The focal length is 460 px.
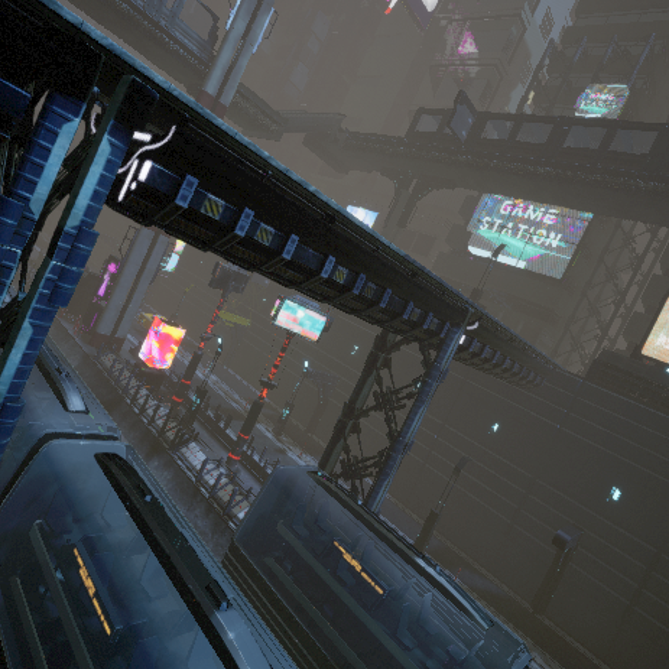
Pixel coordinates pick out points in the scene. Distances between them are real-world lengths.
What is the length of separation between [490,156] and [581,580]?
2630cm

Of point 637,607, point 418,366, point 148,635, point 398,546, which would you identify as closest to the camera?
point 148,635

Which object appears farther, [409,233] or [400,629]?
[409,233]

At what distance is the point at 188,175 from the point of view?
763cm

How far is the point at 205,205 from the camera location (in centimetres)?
820

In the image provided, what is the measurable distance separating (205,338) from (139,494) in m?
18.7

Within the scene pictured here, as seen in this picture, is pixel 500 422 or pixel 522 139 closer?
pixel 500 422

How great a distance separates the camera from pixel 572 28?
42.8 metres

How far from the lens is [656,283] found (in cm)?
3398

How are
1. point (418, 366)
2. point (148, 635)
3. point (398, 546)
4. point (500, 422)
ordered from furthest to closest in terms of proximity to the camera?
point (418, 366) > point (500, 422) > point (398, 546) > point (148, 635)

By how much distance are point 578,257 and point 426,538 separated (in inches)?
1017

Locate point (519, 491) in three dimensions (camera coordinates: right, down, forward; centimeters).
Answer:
(1030, 874, 2662)

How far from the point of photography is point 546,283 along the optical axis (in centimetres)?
3851

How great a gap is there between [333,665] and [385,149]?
3662cm

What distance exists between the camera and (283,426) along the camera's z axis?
3200 cm

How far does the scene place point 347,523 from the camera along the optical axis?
17.8m

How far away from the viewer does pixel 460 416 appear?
29705 mm

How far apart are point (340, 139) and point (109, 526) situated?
38.5 meters

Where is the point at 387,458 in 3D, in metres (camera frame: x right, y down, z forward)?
(1.92, 4.49, 17.16)

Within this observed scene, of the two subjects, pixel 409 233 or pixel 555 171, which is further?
pixel 409 233

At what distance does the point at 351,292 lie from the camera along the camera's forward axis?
11841mm

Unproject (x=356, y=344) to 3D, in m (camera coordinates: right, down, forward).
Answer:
(1.61, 0.69, 35.66)

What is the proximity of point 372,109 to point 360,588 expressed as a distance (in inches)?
2379
